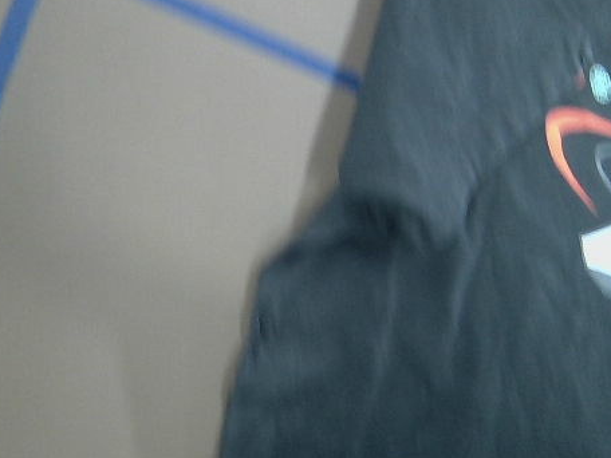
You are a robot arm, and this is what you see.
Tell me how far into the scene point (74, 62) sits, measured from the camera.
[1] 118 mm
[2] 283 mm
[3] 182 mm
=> 2
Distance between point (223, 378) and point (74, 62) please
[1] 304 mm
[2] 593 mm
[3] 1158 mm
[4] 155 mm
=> 4
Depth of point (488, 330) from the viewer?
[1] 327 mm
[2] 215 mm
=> 1
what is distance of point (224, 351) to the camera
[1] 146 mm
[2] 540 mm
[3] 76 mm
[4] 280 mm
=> 4
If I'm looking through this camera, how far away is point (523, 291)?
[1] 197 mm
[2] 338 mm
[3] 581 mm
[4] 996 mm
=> 2
